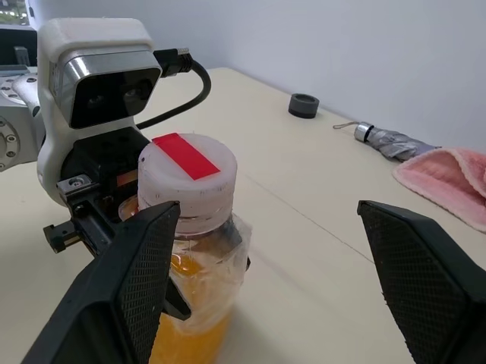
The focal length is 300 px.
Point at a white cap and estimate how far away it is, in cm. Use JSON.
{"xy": [205, 197], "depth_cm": 12.0}
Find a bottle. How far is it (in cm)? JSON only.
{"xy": [209, 252], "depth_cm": 13.3}
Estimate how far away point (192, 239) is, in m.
0.129
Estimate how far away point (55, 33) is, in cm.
11.7
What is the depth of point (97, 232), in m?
0.143
